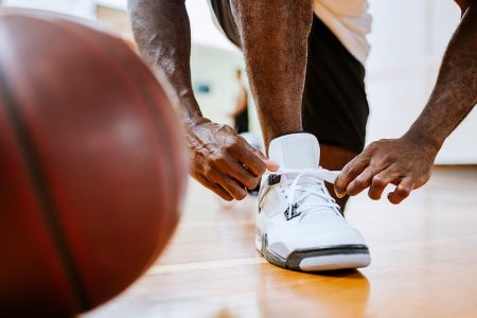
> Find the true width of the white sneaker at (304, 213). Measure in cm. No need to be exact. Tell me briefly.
The real width of the white sneaker at (304, 213) is roughly 12 cm.
